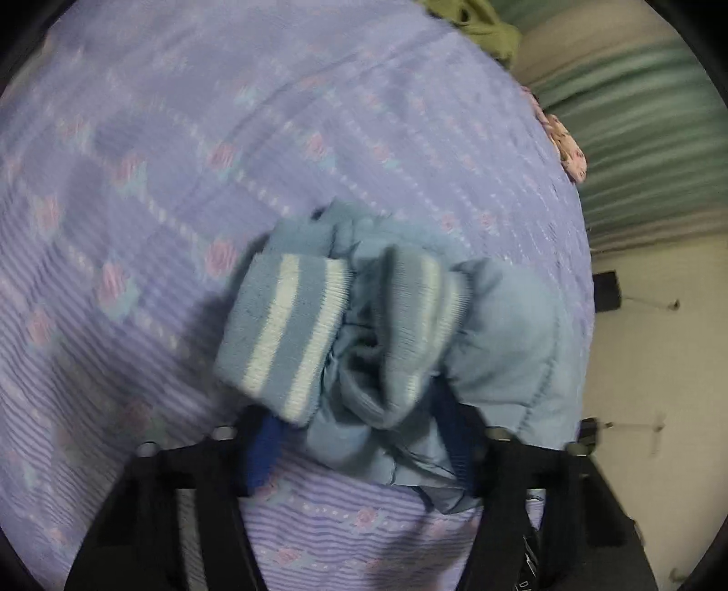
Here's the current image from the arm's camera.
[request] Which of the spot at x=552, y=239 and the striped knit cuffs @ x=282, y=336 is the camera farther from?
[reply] the spot at x=552, y=239
